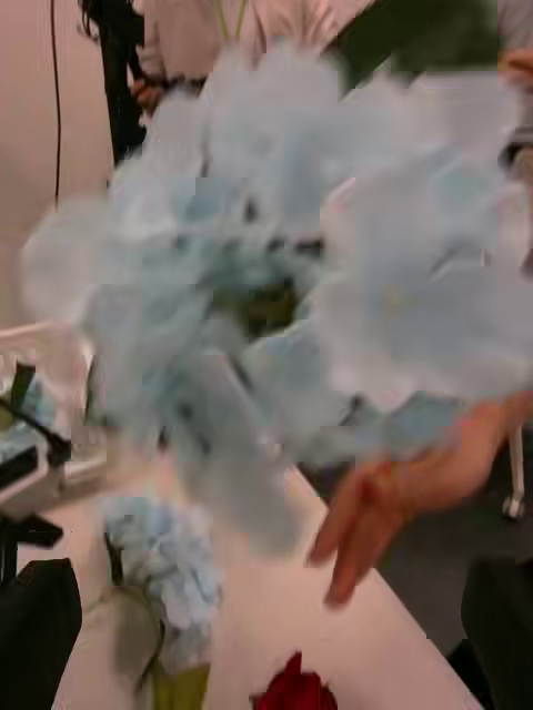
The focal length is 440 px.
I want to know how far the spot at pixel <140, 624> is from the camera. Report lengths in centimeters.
41.7 cm.

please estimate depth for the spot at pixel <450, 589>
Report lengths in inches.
46.8 in.

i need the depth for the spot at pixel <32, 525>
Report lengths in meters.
0.377 m.

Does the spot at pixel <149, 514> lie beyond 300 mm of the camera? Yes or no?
Yes.

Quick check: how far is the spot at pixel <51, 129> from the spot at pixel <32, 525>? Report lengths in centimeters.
199.2 cm.

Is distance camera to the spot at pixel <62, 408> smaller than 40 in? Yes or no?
Yes.

